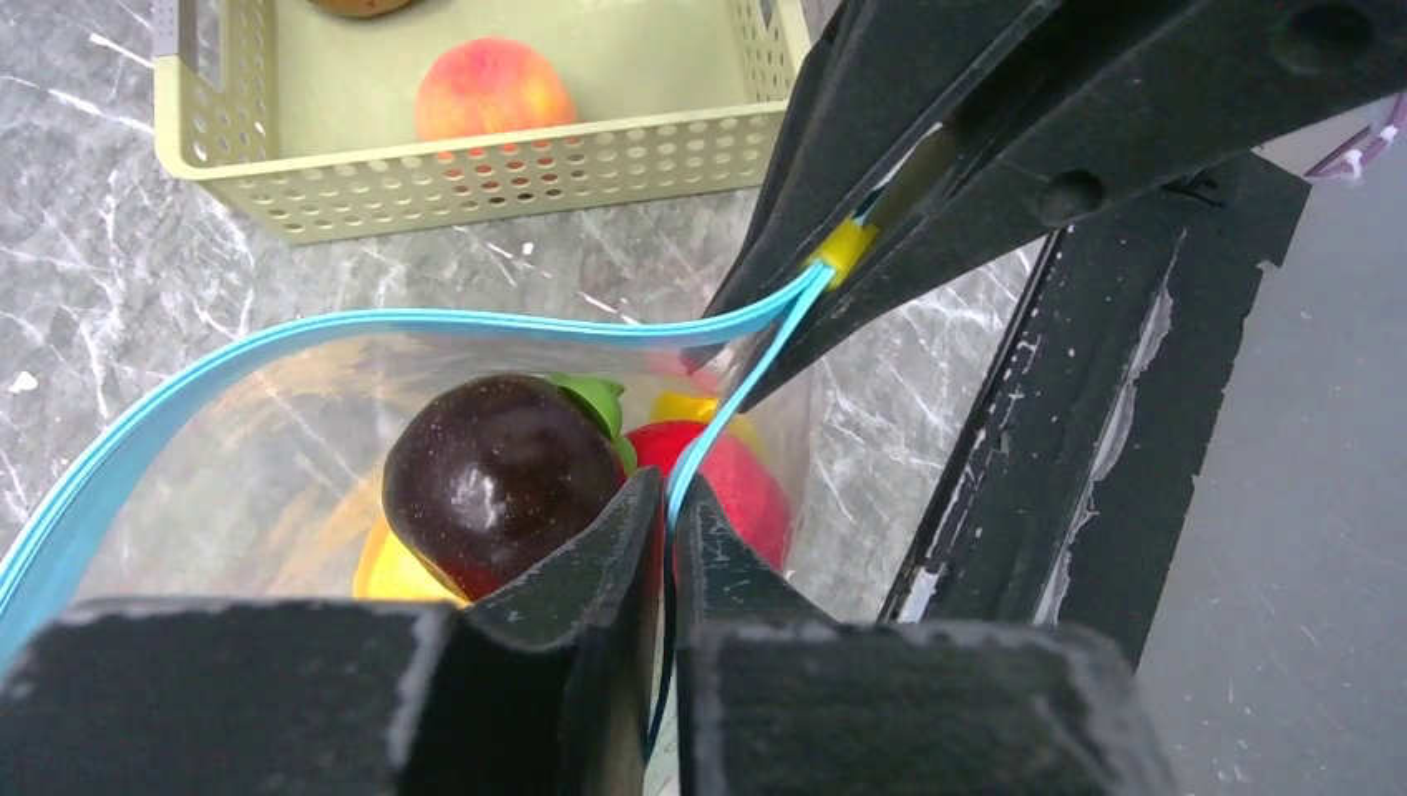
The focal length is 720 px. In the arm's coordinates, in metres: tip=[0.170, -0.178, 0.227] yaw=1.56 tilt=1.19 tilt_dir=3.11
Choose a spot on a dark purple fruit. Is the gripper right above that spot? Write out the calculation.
Dark purple fruit: pixel (505, 476)
Spot straight below the gripper: (663, 567)
Gap right in the image ≈ -0.041 m
Gap up in the image ≈ 0.008 m
Image right, in the arm's axes = (cos(yaw), sin(yaw)) = (cos(1.56), sin(1.56)) = (0.011, 1.000)
Image up, in the arm's axes = (-sin(yaw), cos(yaw)) = (-1.000, 0.011)
Move = gap right * image right + gap up * image up = -0.041 * (0.011, 1.000) + 0.008 * (-1.000, 0.011) = (-0.008, -0.041) m
New position = tip + move = (0.170, -0.178) + (-0.008, -0.041) = (0.162, -0.219) m
Length of the move = sqrt((-0.008)^2 + (-0.041)^2) = 0.042 m
Lined up (within 0.02 m)? 0.042 >= 0.02, so no
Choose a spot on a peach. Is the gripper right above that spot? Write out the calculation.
Peach: pixel (490, 92)
Spot straight below the gripper: (663, 567)
Gap right in the image ≈ -0.089 m
Gap up in the image ≈ 0.213 m
Image right, in the arm's axes = (cos(yaw), sin(yaw)) = (cos(1.56), sin(1.56)) = (0.011, 1.000)
Image up, in the arm's axes = (-sin(yaw), cos(yaw)) = (-1.000, 0.011)
Move = gap right * image right + gap up * image up = -0.089 * (0.011, 1.000) + 0.213 * (-1.000, 0.011) = (-0.214, -0.087) m
New position = tip + move = (0.170, -0.178) + (-0.214, -0.087) = (-0.044, -0.265) m
Length of the move = sqrt((-0.214)^2 + (-0.087)^2) = 0.231 m
Lined up (within 0.02 m)? 0.231 >= 0.02, so no
